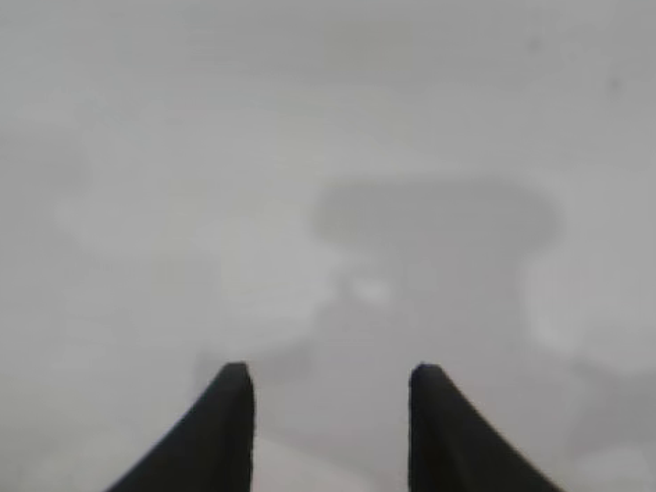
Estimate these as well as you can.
Prompt: How much distance lies between the spot at pixel (182, 184) and the spot at pixel (4, 106), point to point, in centimetres? Use a full sentence.
Response: distance from the spot at pixel (182, 184) to the spot at pixel (4, 106) is roughly 10 centimeters

Prompt: Camera distance of the spot at pixel (4, 106), in centimetres? Use a full sentence.
Response: In this image, the depth of the spot at pixel (4, 106) is roughly 33 centimeters.

Prompt: Give the depth of the spot at pixel (394, 4) relative to the camera. I need it in centimetres. Use a full sentence.
Response: Seen from the camera, the spot at pixel (394, 4) lies at a depth of 32 centimeters.

Prompt: camera to the spot at pixel (182, 184) distance pls
I need it in centimetres. Use a full sentence.
Response: The spot at pixel (182, 184) is at a depth of 31 centimeters.

Prompt: how far away is the spot at pixel (196, 266) from the camera in this shot
I need it in centimetres. Use a full sentence.
Response: The spot at pixel (196, 266) appears at a camera distance of 31 centimeters.

Prompt: I'm wondering how far the spot at pixel (394, 4) is from the spot at pixel (79, 285). I need it in centimetres. Use a full sentence.
Response: The Euclidean distance from the spot at pixel (79, 285) to the spot at pixel (394, 4) measures 19 centimeters.

